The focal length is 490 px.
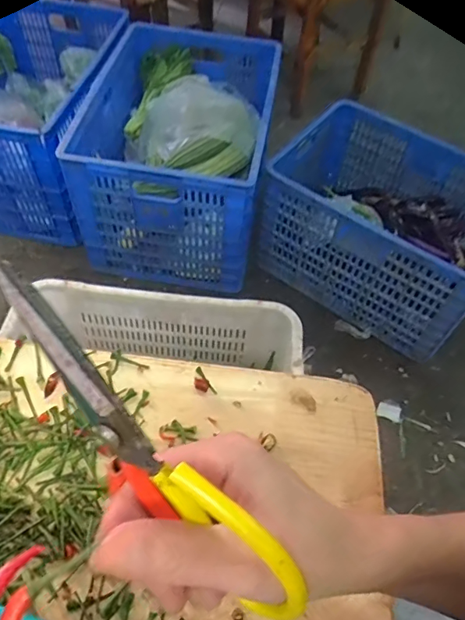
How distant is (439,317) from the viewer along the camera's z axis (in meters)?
1.21

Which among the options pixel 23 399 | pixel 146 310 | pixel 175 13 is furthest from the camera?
pixel 175 13

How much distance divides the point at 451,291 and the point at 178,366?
0.88m

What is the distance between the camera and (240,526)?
0.641ft

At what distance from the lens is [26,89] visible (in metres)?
1.71

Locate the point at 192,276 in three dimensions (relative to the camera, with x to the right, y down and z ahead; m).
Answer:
(-0.116, -0.096, 1.411)

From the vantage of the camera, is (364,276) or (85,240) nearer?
(364,276)

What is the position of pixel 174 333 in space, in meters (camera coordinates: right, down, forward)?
(-0.137, 0.054, 1.151)

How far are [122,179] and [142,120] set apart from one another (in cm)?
49.5

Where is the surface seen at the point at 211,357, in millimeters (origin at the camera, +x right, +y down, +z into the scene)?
(-50, 115, 1191)

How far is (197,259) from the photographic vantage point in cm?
135.2

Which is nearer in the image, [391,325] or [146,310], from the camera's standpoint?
[146,310]

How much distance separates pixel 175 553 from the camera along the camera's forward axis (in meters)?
0.19

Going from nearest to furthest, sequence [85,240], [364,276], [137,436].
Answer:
[137,436] → [364,276] → [85,240]

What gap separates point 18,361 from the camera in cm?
42.9

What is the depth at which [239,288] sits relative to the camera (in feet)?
4.84

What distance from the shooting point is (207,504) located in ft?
0.64

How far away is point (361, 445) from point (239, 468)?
0.672 feet

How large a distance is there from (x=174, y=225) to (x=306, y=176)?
495mm

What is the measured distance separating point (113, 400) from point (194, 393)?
9.12 inches

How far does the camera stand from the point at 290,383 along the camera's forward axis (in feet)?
1.41

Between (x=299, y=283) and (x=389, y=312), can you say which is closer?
(x=389, y=312)

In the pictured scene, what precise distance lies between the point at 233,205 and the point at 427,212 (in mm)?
606
